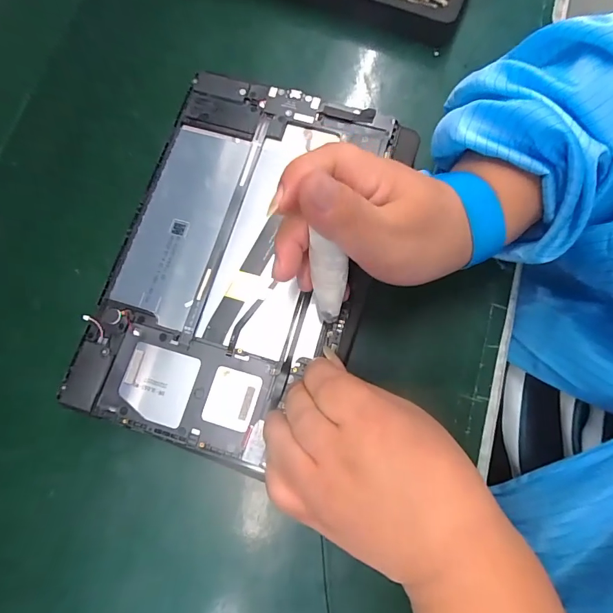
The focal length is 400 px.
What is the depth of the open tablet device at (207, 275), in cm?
25.2
